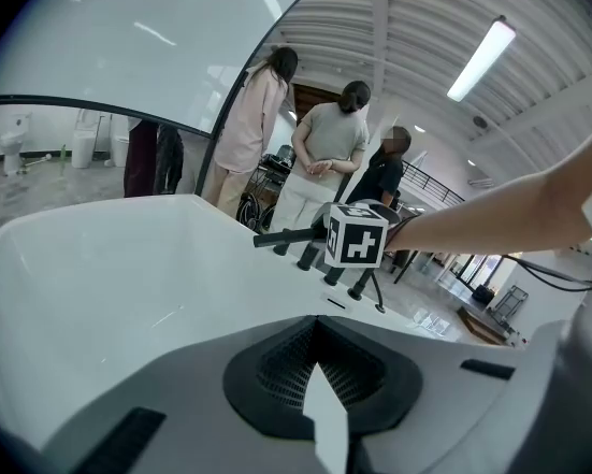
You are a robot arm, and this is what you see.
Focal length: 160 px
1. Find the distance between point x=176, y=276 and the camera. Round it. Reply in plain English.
The distance between the lens and point x=176, y=276 is 0.58 meters.
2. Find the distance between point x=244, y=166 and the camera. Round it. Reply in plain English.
The distance between the lens and point x=244, y=166 is 0.95 meters.
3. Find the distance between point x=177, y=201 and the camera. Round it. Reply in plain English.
The distance between the lens and point x=177, y=201 is 0.57 meters.
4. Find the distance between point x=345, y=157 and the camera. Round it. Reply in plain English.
The distance between the lens and point x=345, y=157 is 0.91 meters.
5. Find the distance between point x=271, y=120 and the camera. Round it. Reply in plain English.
The distance between the lens and point x=271, y=120 is 0.84 meters.
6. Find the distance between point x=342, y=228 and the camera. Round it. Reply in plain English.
The distance between the lens and point x=342, y=228 is 0.18 meters.
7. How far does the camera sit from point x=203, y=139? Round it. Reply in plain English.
The scene depth at point x=203, y=139 is 0.97 meters.
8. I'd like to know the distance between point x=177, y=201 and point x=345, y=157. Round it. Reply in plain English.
The Euclidean distance from point x=177, y=201 to point x=345, y=157 measures 0.90 meters.
